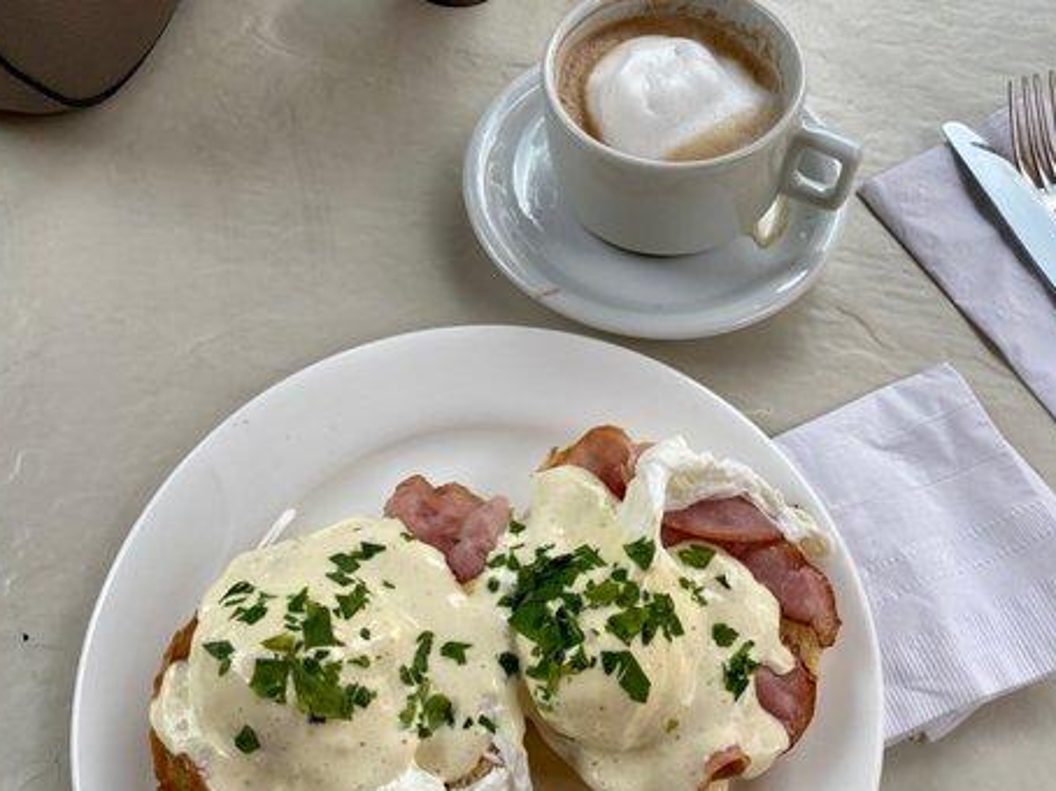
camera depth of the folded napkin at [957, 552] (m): 0.615
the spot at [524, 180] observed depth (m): 0.667
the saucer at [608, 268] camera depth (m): 0.648
